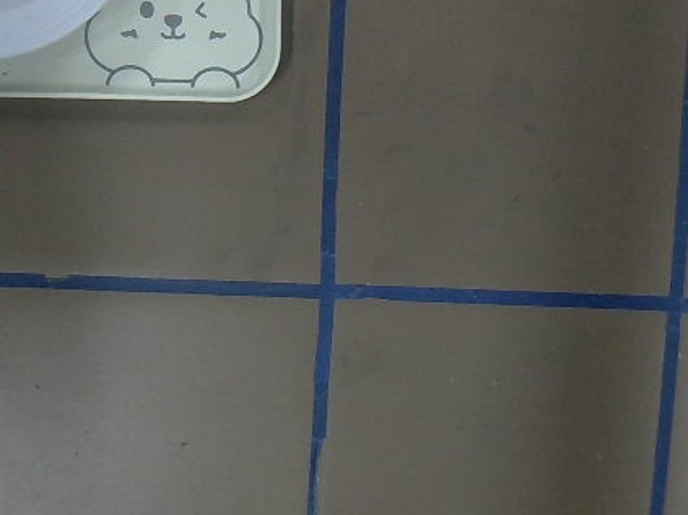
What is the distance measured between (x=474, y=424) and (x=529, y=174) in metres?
0.174

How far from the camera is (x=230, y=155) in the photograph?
50.2 cm

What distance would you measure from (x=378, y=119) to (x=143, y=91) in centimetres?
15.5

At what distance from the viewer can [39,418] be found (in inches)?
19.69

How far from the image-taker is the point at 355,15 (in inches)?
19.76

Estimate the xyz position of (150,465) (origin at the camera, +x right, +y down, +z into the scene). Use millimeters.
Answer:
(-132, 142, 508)

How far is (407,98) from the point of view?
506 millimetres

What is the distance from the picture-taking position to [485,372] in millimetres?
519

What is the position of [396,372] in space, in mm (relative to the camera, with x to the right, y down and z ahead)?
(35, 79, 516)

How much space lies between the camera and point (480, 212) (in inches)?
20.18

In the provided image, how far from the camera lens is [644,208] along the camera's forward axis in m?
0.517

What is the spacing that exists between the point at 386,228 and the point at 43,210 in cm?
22.8

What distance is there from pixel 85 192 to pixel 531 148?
0.297 m

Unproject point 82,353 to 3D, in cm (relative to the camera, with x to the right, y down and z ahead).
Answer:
(-17.5, 6.4, 49.9)

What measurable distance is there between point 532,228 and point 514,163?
0.045 m

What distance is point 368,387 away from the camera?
0.515 metres

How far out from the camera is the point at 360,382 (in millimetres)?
515

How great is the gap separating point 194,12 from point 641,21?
0.963 ft
